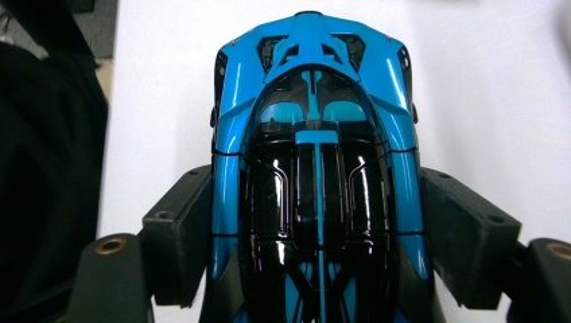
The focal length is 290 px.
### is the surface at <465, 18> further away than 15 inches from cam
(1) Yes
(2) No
2

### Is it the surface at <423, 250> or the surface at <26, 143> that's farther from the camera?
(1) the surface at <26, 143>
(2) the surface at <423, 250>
1

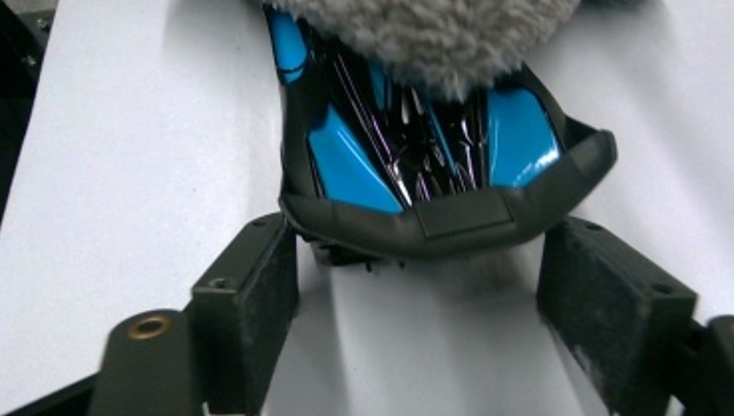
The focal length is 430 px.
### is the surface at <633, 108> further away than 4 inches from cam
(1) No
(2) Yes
2

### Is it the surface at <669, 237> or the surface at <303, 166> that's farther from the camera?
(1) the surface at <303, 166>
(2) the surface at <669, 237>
2

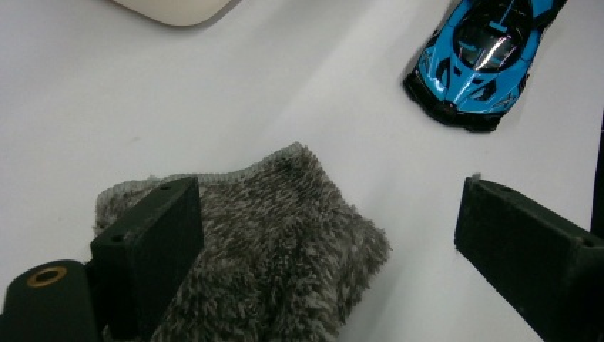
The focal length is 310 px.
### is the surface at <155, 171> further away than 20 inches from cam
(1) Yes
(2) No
2

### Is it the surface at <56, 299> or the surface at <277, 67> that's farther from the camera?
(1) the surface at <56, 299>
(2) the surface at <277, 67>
2

